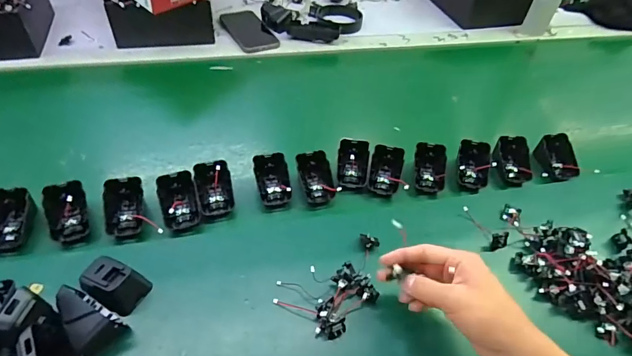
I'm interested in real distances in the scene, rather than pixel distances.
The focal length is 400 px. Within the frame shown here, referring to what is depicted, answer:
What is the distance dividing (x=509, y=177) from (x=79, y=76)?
710mm

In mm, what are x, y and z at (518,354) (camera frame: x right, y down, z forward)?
(167, 145, 329)

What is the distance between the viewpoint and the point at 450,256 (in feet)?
1.26

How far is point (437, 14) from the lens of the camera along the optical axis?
3.003 feet

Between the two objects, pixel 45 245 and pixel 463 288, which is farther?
pixel 45 245

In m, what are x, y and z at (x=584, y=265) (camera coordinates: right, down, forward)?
(0.311, 0.101, 0.462)

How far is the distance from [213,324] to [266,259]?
92 millimetres

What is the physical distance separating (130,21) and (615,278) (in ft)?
2.59

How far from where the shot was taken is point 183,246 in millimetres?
474

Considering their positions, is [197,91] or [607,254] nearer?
[607,254]

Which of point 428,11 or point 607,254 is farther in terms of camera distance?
point 428,11

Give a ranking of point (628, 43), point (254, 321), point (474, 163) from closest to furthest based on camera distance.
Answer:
point (254, 321) < point (474, 163) < point (628, 43)

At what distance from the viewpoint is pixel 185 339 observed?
0.40m

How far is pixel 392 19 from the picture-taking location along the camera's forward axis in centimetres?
91.3

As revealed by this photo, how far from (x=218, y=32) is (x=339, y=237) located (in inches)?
20.94

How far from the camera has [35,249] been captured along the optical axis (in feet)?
1.51

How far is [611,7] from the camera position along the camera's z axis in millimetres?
952

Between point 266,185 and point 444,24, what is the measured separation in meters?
0.61

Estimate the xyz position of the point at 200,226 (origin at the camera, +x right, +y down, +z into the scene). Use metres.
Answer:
(-0.142, 0.059, 0.493)

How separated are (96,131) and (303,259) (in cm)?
47.2

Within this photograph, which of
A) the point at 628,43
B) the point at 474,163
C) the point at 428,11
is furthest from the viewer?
the point at 628,43

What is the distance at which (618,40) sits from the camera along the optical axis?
40.05 inches

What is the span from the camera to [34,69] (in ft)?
2.14
